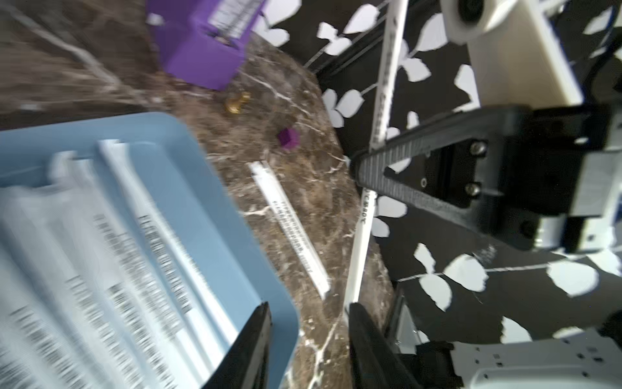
- What planar nudge makes the fingers point straight at the small gold pawn seen at 234,103?
- 10.9 centimeters to the left / 4.6 centimeters up
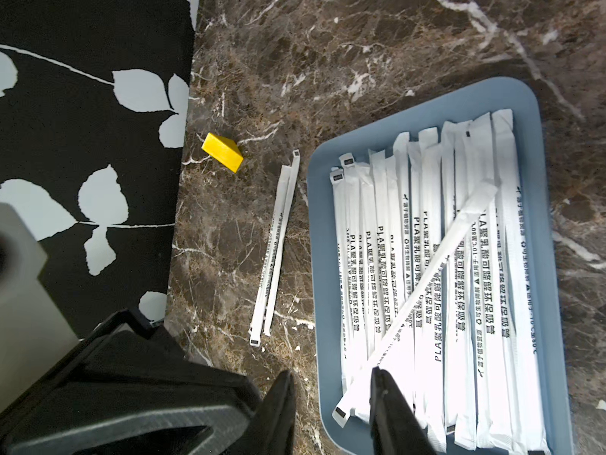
- What planar nudge makes the fingers point straight at the yellow block seen at 221,147?
- 16.8 centimeters to the left / 2.4 centimeters up
